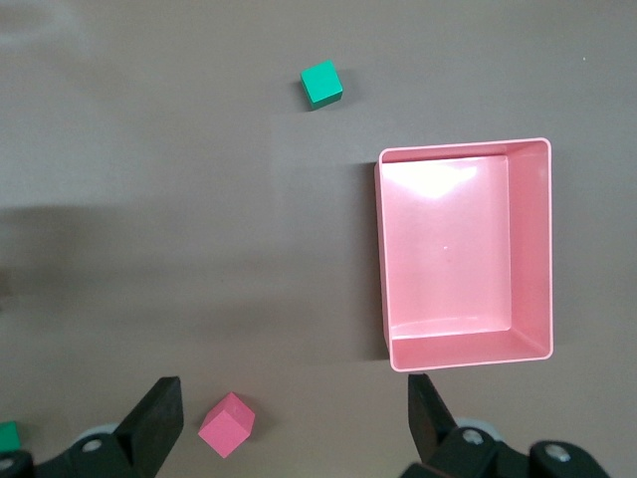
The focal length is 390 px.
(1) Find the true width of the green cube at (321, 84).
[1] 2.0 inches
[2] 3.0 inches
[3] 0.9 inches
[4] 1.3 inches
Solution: 1
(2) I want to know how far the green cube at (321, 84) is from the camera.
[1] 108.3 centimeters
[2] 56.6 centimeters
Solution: 2
